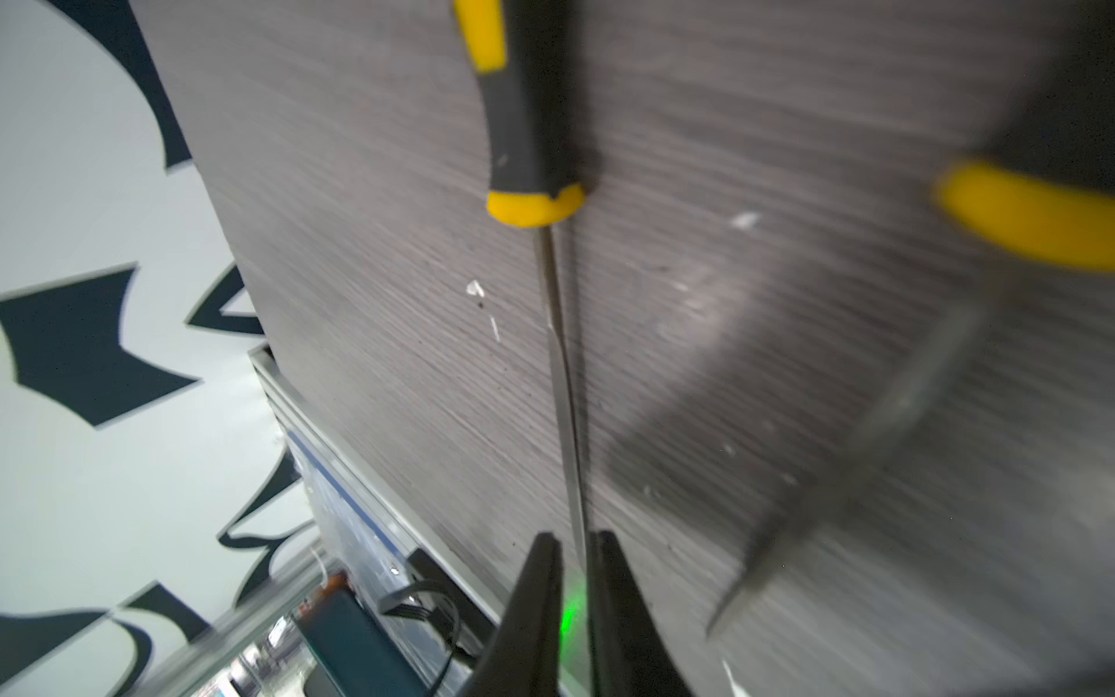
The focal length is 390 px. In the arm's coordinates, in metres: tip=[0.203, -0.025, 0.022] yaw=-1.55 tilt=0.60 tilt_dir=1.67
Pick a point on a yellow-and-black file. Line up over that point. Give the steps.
Yellow-and-black file: at (560, 374)
Where the gripper would land: (598, 509)
Gap right in the image ≈ -0.010 m
Gap up in the image ≈ 0.040 m
Image right, in the arm's axes = (cos(yaw), sin(yaw)) = (cos(-1.55), sin(-1.55)) = (0.021, -1.000)
Image up, in the arm's axes = (-sin(yaw), cos(yaw)) = (1.000, 0.021)
Move = gap right · image right + gap up · image up = -0.010 · (0.021, -1.000) + 0.040 · (1.000, 0.021) = (0.040, 0.011) m
Target = tip + move = (0.203, -0.025) + (0.040, 0.011) = (0.243, -0.014) m
Length of the move = √(0.040² + 0.011²) = 0.041 m
Lined up before moving (within 0.02 m)? 0.041 ≥ 0.02, so no
